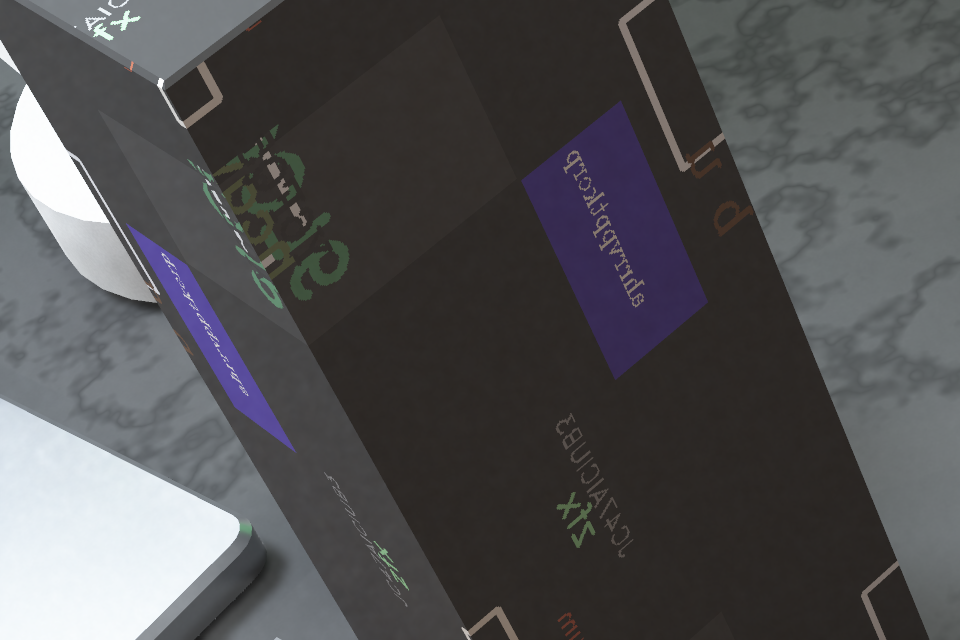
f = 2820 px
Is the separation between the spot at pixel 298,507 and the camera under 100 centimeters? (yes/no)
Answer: Yes.
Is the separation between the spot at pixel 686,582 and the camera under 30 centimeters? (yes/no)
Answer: No.
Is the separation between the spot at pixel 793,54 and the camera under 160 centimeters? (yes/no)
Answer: Yes.
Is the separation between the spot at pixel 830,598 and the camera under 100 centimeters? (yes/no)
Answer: Yes.
